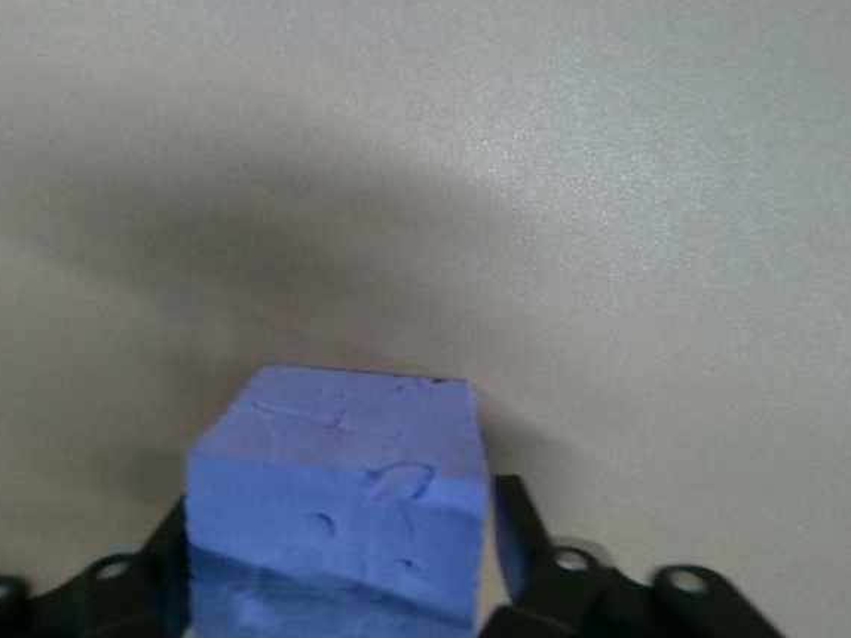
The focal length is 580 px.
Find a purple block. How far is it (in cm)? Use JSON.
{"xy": [339, 482], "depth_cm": 11.6}
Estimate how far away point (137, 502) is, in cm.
18.0
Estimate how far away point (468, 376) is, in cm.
16.8
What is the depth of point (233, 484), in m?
0.117
